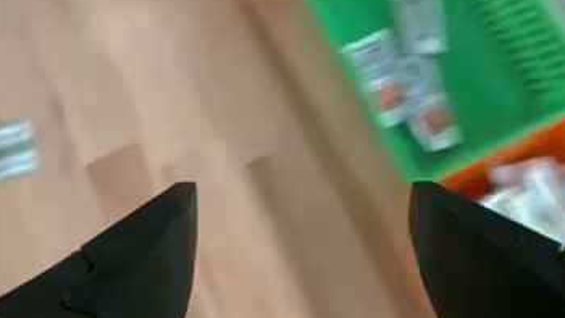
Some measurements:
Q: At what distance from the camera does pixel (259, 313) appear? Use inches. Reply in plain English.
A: Measured from the camera, pixel (259, 313) is 12.1 in away.
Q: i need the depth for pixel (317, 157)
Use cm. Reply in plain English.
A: Relative to the camera, pixel (317, 157) sits at a depth of 32.2 cm.
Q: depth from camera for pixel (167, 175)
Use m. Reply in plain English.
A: From the viewpoint of this photo, pixel (167, 175) is 0.324 m away.
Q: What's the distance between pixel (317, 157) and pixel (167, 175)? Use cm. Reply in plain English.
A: In the real scene, pixel (317, 157) and pixel (167, 175) are separated by 9.3 cm, point to point.
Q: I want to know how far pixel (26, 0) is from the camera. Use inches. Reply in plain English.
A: In this image, the depth of pixel (26, 0) is roughly 13.8 in.
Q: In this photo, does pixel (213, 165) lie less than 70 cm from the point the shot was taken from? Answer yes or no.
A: Yes
